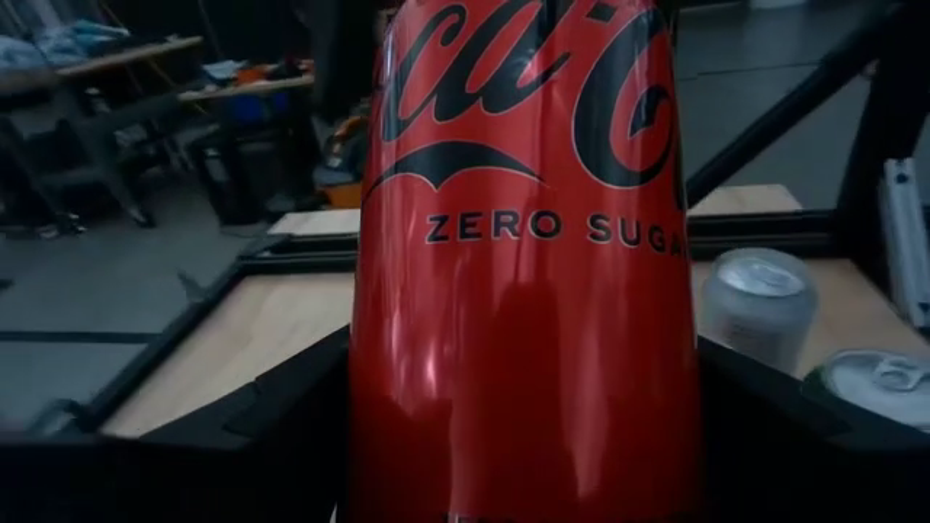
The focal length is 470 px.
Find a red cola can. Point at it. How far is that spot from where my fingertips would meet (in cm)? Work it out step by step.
Where the fingertips would meet: at (511, 347), depth ~ 11.0 cm
Red cola can: at (525, 356), depth ~ 6.8 cm
Forward = object depth - fingertip depth = 6.8 - 11.0 = -4.2 cm
Right of the fingertips ~ -0.2 cm
Down from the fingertips ~ -0.6 cm
Total distance = sqrt(forward**2 + right**2 + down**2) = sqrt((-4.2)**2 + (-0.2)**2 + (-0.6)**2) = 4.2 cm
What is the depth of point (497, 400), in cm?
6.8
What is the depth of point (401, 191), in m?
0.080
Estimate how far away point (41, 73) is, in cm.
255.0
